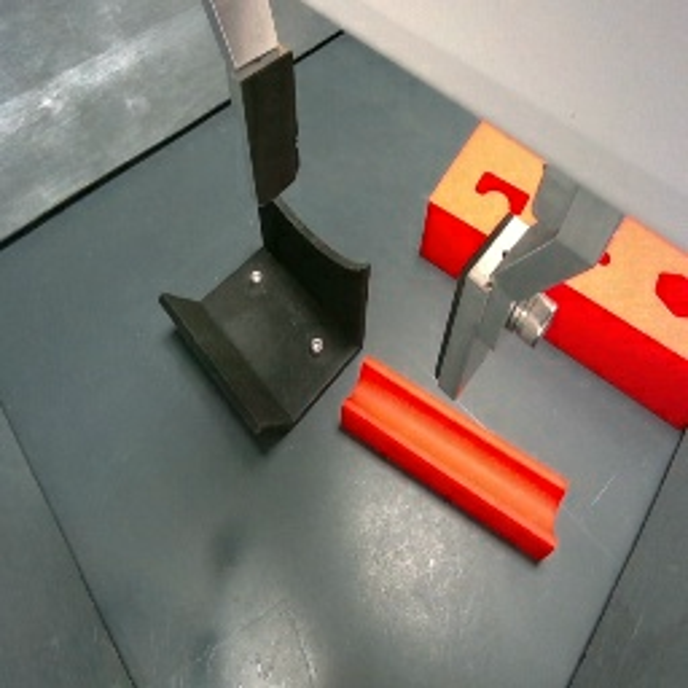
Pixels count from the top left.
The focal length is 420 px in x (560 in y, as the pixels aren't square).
1. From this vantage point, how far off is point 498,313? Answer in a sentence.
The range from the camera to point 498,313 is 113 mm.
2. What is the true 3D distance from point 310,291 to point 229,417? Answer in a sentence.
The 3D distance between point 310,291 and point 229,417 comes to 102 mm.
3. Measure how far point 498,313 and point 302,315 are from each other. Answer in a sentence.
Measured in 3D, the distance from point 498,313 to point 302,315 is 246 mm.
4. Point 302,315 is how far from the camera? Answer in a sentence.
In camera coordinates, point 302,315 has a depth of 348 mm.
5. Of the two, point 90,200 and point 310,291, which one is farther back? Answer in a sentence.
In terms of distance to the camera, between point 90,200 and point 310,291 the larger belongs to point 90,200.
6. For this image, determine the depth of point 189,299. Answer in a sentence.
Relative to the camera, point 189,299 sits at a depth of 341 mm.
7. Guess how far point 374,245 is from the lens. Answer in a sentence.
As far as I can tell, point 374,245 is 394 mm from the camera.
8. Range to point 229,417? Answer in a sentence.
Point 229,417 sits 315 mm from the camera.
